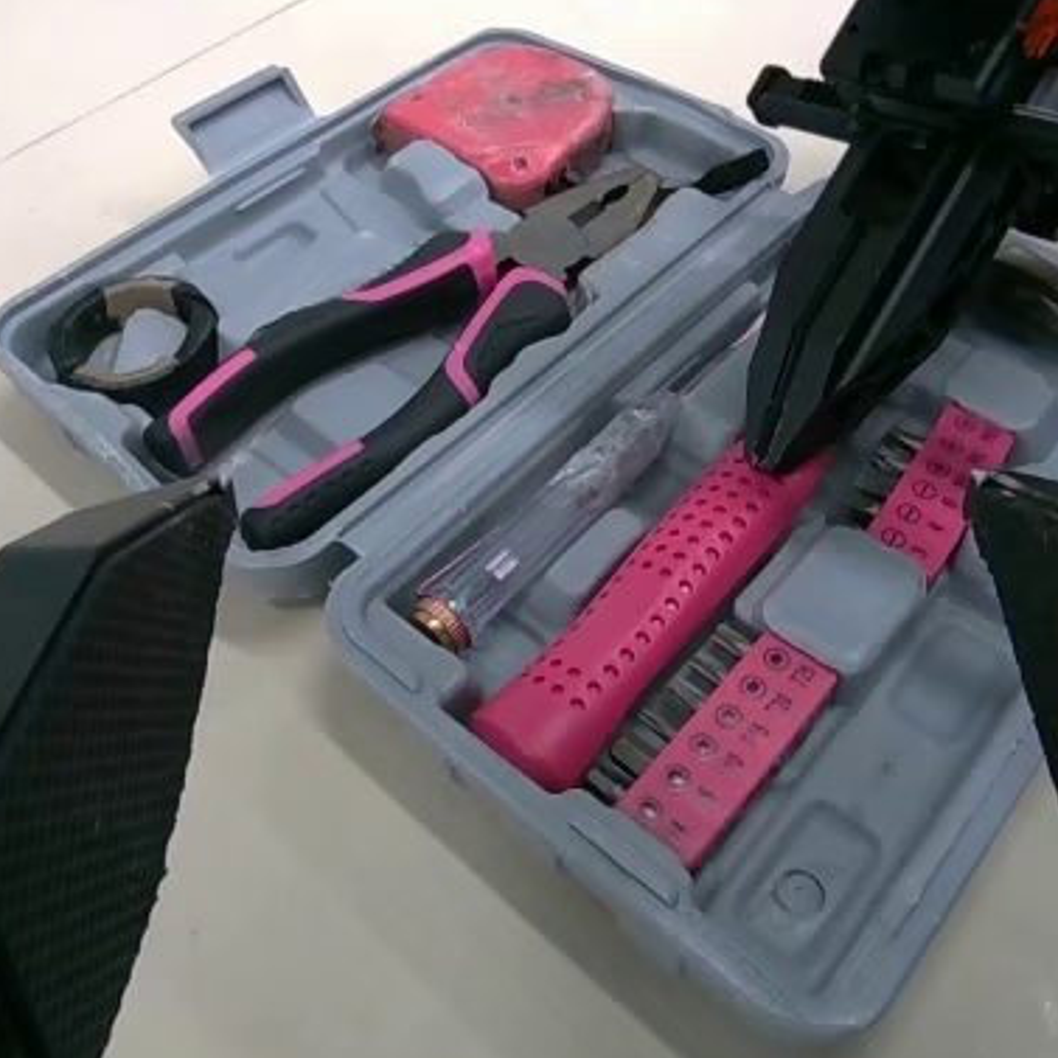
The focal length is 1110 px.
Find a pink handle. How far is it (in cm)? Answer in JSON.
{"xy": [551, 719], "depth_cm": 19.2}
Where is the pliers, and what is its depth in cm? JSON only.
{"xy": [512, 279], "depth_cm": 27.6}
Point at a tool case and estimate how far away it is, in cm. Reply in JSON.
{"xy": [806, 924], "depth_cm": 17.7}
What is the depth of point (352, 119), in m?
0.335
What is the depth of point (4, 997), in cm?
6.2
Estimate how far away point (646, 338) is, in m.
0.259
